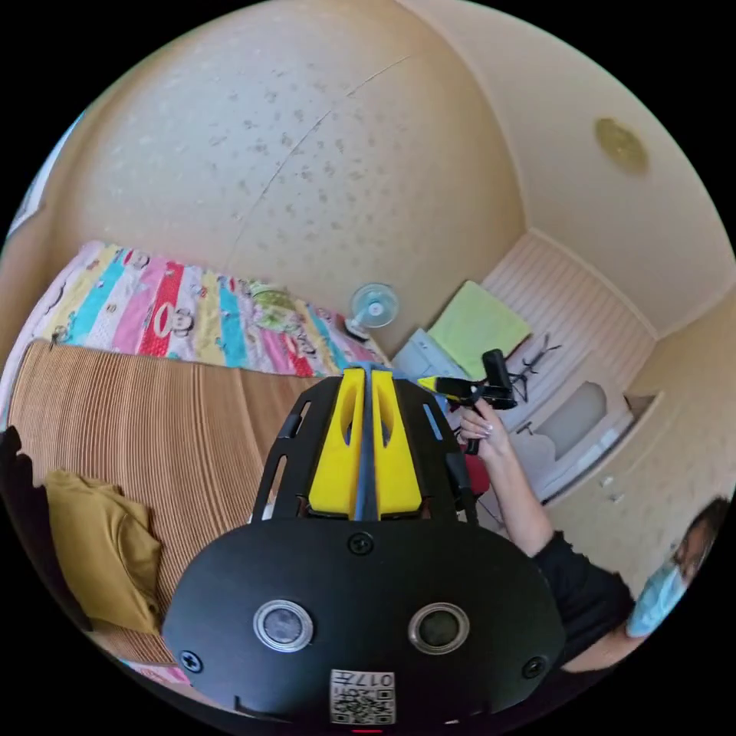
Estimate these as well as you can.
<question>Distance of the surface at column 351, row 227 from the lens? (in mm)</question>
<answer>1250mm</answer>
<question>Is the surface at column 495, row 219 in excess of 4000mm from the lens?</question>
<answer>no</answer>
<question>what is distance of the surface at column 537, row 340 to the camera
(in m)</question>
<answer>2.086m</answer>
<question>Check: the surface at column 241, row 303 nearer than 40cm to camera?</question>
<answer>no</answer>
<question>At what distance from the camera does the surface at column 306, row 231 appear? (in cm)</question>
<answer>112.2cm</answer>
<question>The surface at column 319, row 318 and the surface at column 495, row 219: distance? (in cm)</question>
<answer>219.4cm</answer>
